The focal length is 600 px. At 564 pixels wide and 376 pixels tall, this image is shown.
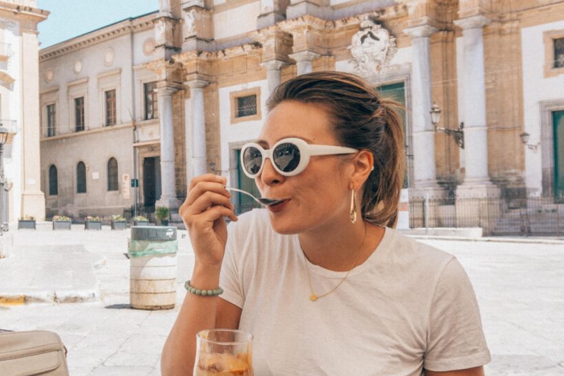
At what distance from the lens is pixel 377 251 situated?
1.75m

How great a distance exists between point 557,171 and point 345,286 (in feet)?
58.1

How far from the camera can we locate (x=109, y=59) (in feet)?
108

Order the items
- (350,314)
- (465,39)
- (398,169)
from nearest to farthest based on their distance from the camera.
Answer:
(350,314) < (398,169) < (465,39)

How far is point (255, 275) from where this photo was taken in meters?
1.80

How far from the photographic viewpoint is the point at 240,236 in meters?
1.89

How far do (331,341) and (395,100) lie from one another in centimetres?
79

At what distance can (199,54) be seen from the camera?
24505 millimetres

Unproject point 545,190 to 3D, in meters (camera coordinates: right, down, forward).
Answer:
(7.23, 0.08, 17.65)

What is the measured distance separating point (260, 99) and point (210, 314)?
22454 mm

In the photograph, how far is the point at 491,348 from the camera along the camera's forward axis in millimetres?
4980

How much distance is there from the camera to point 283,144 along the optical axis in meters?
1.59

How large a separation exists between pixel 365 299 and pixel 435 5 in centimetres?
1916

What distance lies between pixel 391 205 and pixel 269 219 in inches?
16.3

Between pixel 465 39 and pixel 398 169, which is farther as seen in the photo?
pixel 465 39

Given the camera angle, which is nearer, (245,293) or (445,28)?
(245,293)

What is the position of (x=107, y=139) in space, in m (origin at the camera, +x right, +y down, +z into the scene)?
(-9.71, -2.71, 32.59)

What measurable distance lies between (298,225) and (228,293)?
13.6 inches

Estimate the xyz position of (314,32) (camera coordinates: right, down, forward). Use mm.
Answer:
(1074, -5460, 21580)

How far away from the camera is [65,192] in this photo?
3474 cm

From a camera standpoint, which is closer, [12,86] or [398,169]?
[398,169]

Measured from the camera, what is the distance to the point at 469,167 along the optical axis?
18.0 metres

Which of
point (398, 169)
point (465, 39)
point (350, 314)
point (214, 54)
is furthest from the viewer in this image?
point (214, 54)
